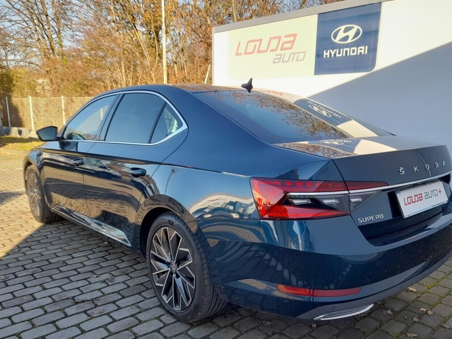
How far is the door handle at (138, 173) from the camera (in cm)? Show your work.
Opposite edges: (128, 171), (146, 173)
Actual size ≈ 10.4 cm
Size in the image = √((146 - 128)² + (173 - 171)²) = 18 px
Focal length ≈ 380 px
Distance from the camera = focal length × actual size / size in the image = 380 × 10.4 / 18 = 219.6 cm
